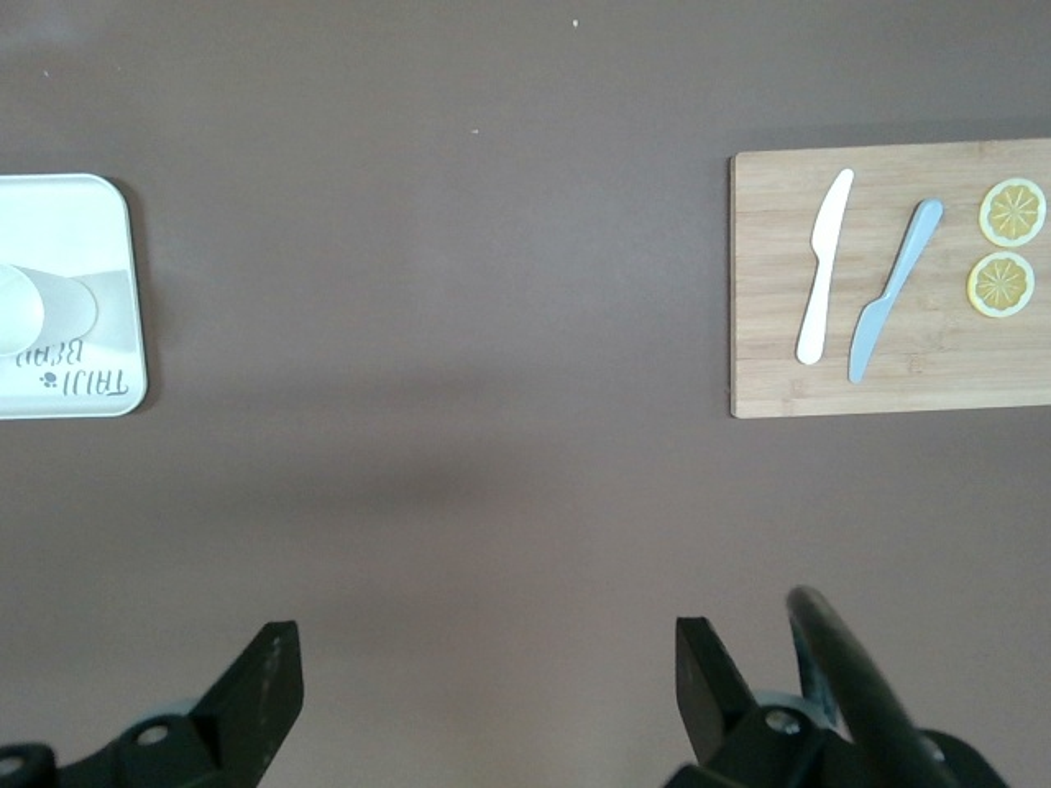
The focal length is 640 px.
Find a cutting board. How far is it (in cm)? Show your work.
Position in the image: (943, 357)
Opposite edges: (885, 147), (896, 411)
Size in pixels = sqrt((896 - 885)^2 + (411 - 147)^2) = 264 px
True size: about 23.8 cm
Distance from the camera = focal length * true size / size in pixels = 640 * 23.8 / 264 = 57.7 cm
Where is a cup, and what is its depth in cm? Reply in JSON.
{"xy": [27, 324], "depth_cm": 56.0}
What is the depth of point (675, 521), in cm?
61.9
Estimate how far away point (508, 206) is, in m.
0.578
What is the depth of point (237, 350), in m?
0.598
